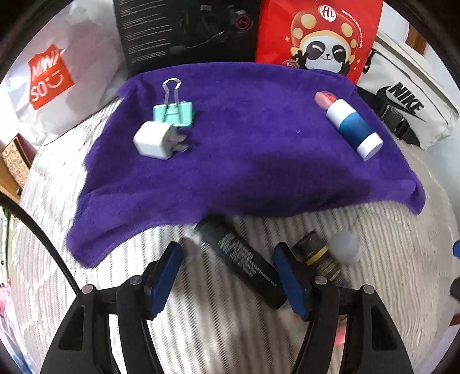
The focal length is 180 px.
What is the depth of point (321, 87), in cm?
20.6
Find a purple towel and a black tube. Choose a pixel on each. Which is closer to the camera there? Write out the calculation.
Purple towel: at (259, 161), depth ≈ 15.1 cm
Black tube: at (241, 259), depth ≈ 10.9 cm
Depths: 10.9 < 15.1
Answer: black tube
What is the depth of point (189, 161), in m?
0.149
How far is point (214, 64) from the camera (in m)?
0.190
